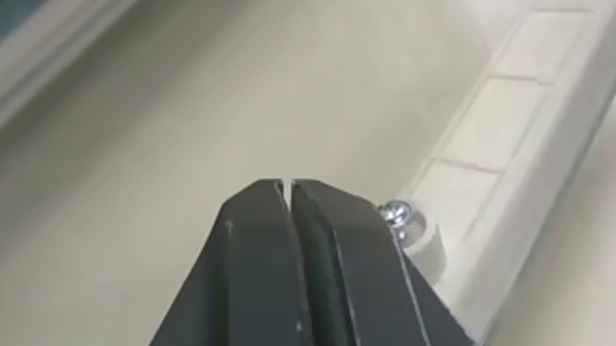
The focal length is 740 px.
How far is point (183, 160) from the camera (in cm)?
21.0
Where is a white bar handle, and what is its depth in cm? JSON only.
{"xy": [556, 66], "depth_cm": 15.3}
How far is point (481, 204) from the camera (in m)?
0.14
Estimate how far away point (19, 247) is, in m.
0.20
